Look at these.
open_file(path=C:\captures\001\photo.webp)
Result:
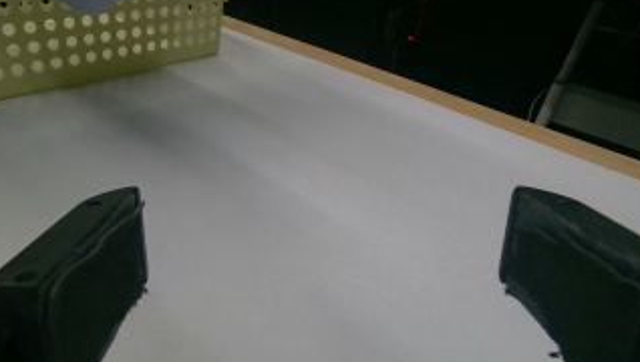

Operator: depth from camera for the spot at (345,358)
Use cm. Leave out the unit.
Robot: 18.6
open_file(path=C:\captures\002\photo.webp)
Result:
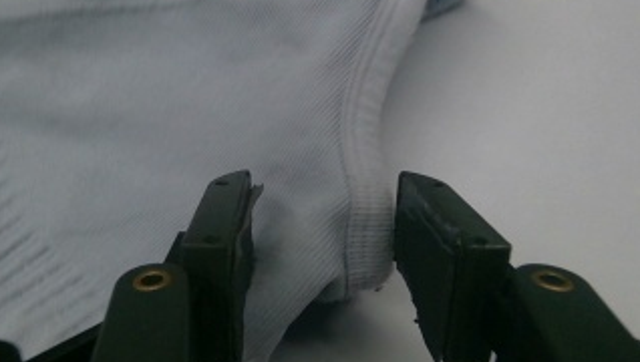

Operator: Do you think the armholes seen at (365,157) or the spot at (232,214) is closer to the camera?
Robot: spot at (232,214)
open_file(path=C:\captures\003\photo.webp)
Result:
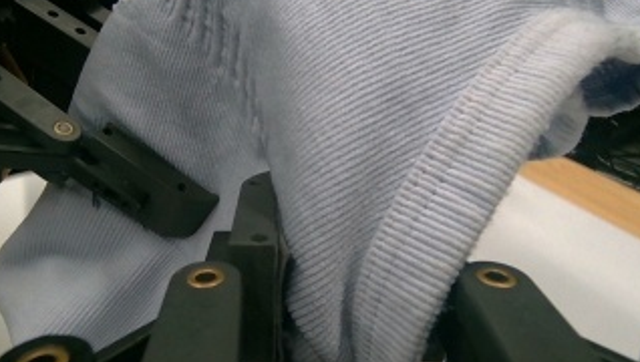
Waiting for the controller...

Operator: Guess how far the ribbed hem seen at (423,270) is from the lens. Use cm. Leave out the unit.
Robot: 7.1
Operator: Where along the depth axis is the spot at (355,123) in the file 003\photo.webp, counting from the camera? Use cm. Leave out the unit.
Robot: 7.6
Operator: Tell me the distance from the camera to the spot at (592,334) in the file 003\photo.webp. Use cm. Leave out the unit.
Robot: 27.4
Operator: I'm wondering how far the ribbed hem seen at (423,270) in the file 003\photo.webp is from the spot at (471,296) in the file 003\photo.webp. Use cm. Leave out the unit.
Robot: 0.8
